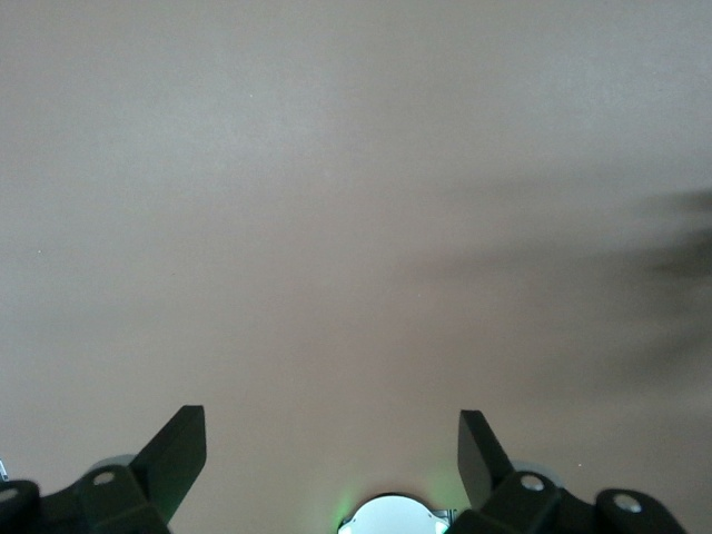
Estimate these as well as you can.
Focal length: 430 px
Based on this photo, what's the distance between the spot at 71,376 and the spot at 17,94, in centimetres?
40.6 cm.
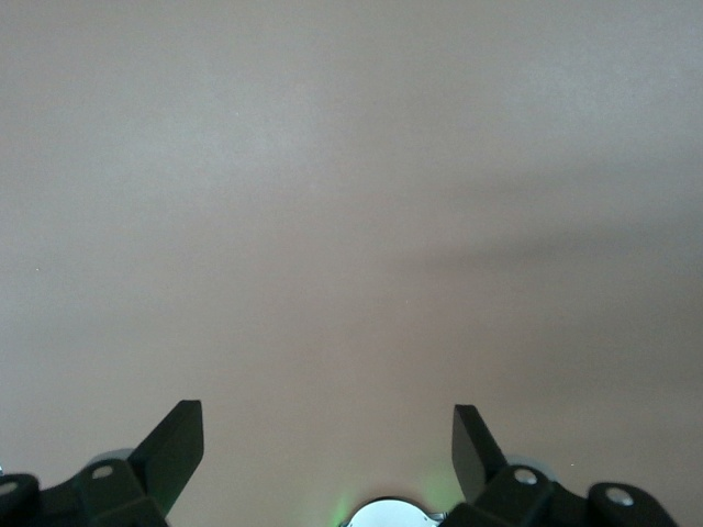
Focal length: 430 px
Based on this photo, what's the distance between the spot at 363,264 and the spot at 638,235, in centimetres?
37.8 cm.
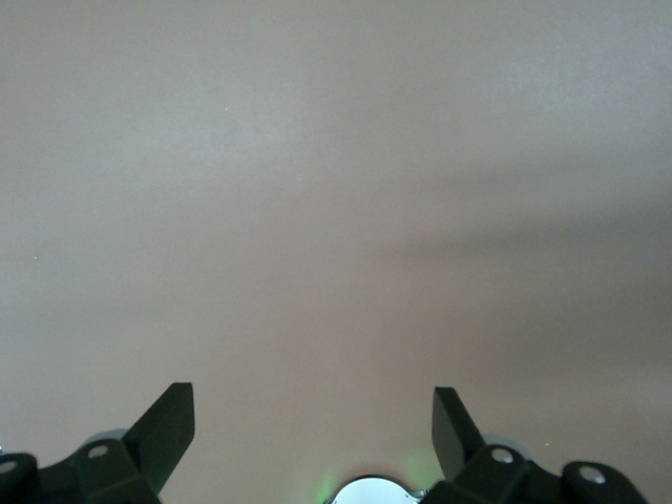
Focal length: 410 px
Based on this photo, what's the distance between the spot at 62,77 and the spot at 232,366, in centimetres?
48.3 cm.
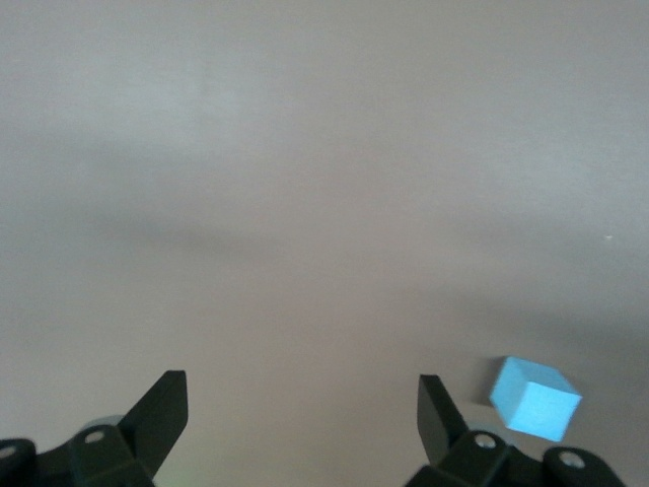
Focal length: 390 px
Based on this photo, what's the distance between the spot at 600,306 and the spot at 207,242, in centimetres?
46.6 cm.
